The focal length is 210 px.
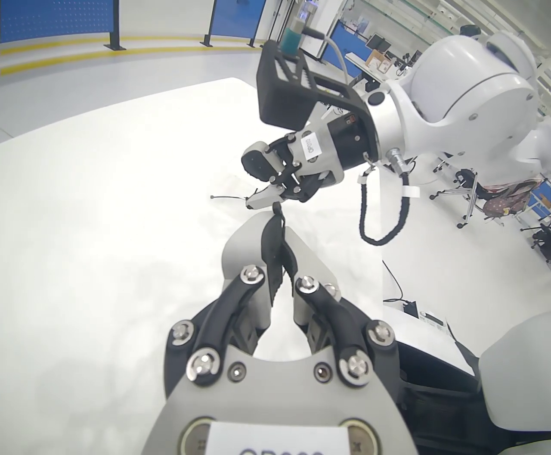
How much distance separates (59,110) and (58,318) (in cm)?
174.4

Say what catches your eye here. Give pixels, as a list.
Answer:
- short black plastic strip (279, 210)

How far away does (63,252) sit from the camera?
0.656 ft

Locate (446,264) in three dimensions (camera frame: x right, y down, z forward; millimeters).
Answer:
(1514, 338, 1809)

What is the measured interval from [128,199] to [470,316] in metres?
2.259

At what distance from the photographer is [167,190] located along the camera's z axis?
30.3 cm

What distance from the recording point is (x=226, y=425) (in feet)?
0.150

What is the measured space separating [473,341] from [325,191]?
1835mm

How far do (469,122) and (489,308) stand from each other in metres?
2.444

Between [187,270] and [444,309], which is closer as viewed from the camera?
[187,270]

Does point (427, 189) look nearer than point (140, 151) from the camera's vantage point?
No

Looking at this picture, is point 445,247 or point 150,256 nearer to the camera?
point 150,256

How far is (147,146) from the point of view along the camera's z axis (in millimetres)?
335

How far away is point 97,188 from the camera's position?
0.256 m

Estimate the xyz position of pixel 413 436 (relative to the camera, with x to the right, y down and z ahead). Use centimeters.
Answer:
(37.6, 58.9, 51.9)

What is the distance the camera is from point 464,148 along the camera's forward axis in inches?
7.00

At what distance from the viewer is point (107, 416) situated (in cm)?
14.8

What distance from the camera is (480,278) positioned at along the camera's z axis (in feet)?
6.276
